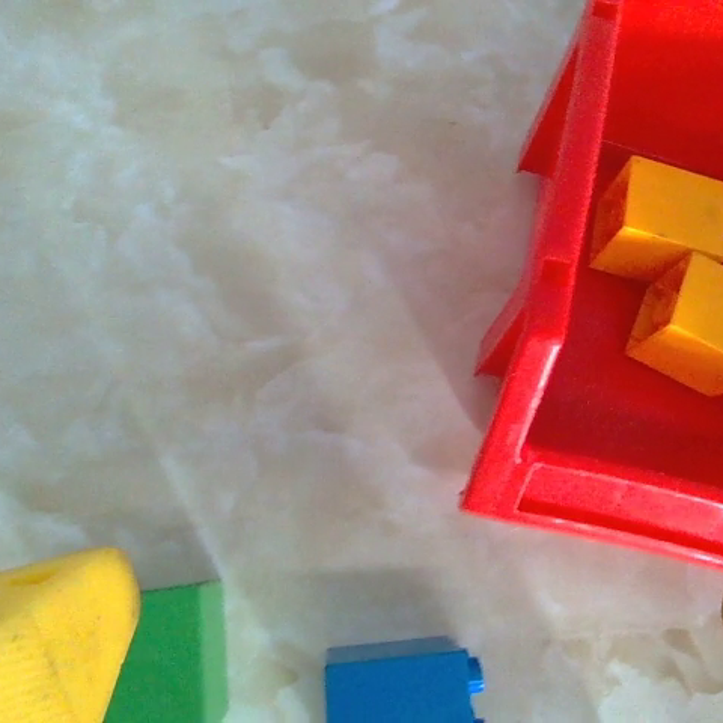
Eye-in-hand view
### Ranking the objects by how close they appear to the image's bottom edge, closest first, does the yellow lego seen at (661,211) rank above the green brick seen at (172,678)?
no

### If you stood behind the camera looking the way it points, which hand would be on the side of the green brick seen at (172,678): left or right?
left

### Which way does the yellow lego seen at (661,211) travel if it's shoved outward, away from the photo's middle, left or right?
right

### Does moving the blue lego seen at (427,678) a short way to the left in the image take it farther from the green brick seen at (172,678)?
no

### Suppose a toss meant for the yellow lego seen at (661,211) hit the blue lego seen at (427,678) instead. Did it go wide to the right or left of the target, as seen by the camera?
left

